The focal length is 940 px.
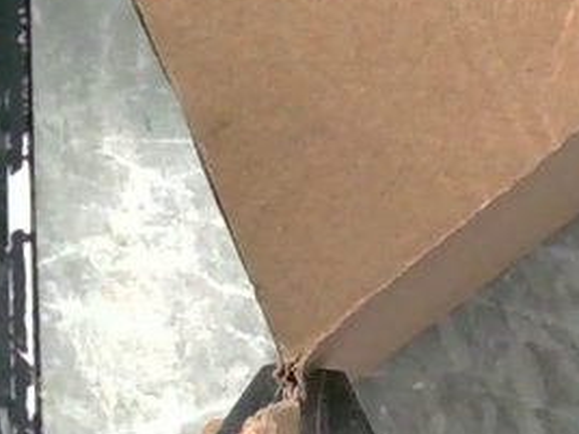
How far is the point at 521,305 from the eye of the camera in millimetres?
384

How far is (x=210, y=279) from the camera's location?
411 millimetres

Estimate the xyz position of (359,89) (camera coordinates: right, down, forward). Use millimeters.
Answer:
(8, -14, 106)

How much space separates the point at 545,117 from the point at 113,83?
35.9 centimetres

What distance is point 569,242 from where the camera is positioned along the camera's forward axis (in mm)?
388

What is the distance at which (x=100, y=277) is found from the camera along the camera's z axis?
42.0cm

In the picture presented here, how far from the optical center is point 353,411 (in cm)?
12.0

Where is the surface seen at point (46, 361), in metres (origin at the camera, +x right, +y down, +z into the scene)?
(-0.106, 0.064, 0.413)

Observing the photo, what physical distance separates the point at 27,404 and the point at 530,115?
13.62 inches

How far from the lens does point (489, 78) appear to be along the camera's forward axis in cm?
10.7

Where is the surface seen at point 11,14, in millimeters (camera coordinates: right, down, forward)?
(-132, -97, 464)

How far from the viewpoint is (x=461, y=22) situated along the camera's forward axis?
0.349 feet

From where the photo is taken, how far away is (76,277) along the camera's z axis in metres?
0.422

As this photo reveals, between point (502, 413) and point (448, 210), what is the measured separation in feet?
0.937

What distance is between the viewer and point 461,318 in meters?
0.386
